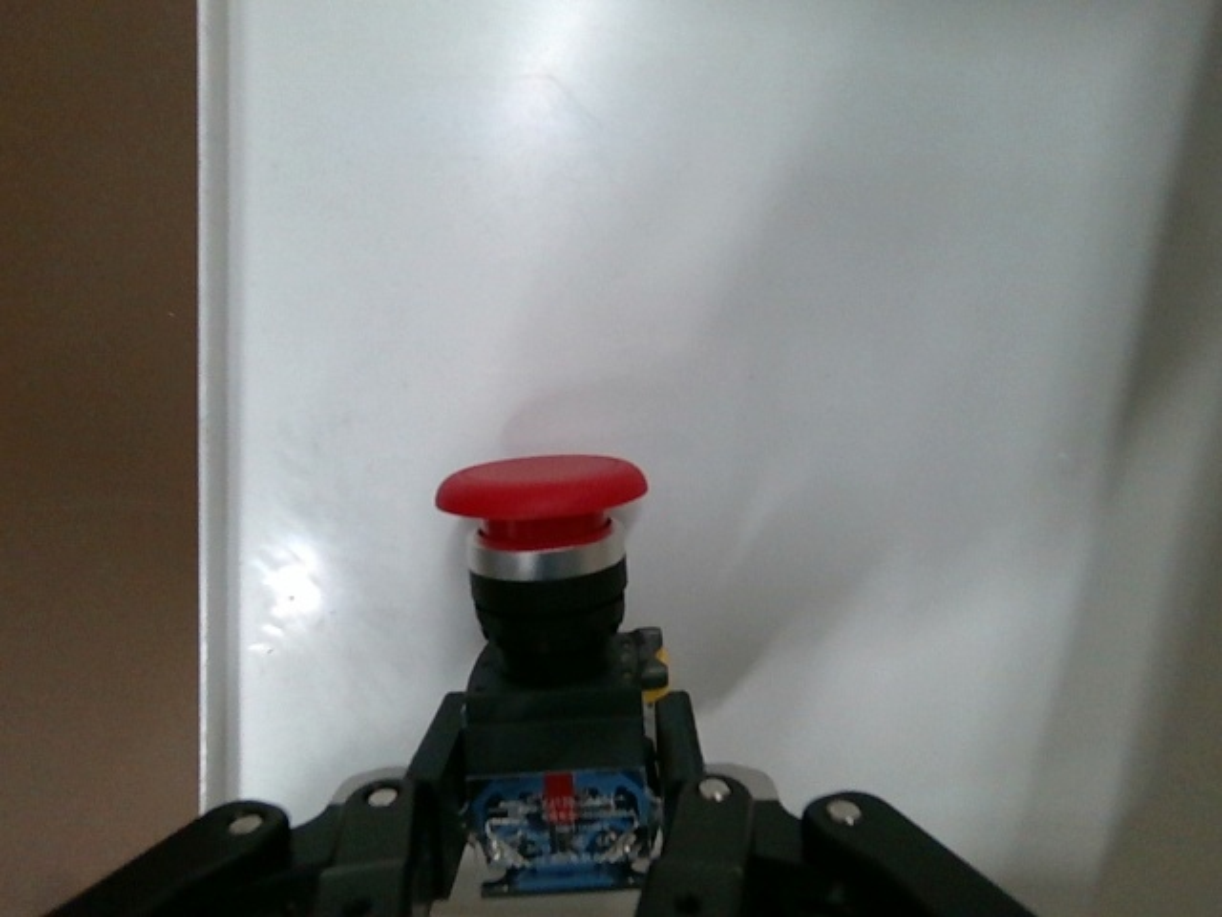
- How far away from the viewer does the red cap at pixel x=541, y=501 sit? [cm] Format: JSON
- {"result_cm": 14.0}
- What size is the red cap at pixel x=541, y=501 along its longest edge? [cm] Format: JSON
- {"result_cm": 3.9}
